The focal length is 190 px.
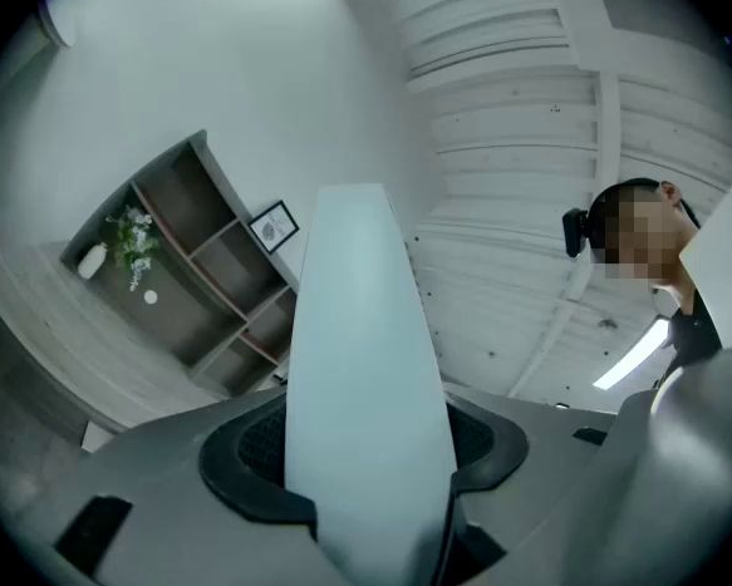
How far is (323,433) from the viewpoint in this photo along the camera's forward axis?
0.076m

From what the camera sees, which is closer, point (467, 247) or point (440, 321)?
point (467, 247)

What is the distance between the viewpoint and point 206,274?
0.550 meters

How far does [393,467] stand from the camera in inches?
2.47

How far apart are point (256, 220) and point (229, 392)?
2.600 ft

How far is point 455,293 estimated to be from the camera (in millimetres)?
2514

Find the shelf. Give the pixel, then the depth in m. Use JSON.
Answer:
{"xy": [197, 270], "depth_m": 0.490}

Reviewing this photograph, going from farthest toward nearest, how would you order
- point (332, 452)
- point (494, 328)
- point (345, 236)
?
point (494, 328), point (345, 236), point (332, 452)

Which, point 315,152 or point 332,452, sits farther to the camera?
point 315,152

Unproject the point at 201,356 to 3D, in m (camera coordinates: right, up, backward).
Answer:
(-0.670, -0.264, -0.608)

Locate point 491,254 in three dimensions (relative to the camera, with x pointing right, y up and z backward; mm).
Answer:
(1297, 400, -1744)

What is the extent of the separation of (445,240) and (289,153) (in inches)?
71.99

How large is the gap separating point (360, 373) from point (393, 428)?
0.102ft

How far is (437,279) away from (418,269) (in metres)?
0.307

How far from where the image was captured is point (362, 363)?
0.095 metres

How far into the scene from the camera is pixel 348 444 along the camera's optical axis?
74mm

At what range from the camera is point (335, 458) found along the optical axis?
0.069 m

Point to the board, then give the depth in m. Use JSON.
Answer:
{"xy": [360, 373], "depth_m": 0.093}

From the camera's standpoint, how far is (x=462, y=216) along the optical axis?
66.27 inches
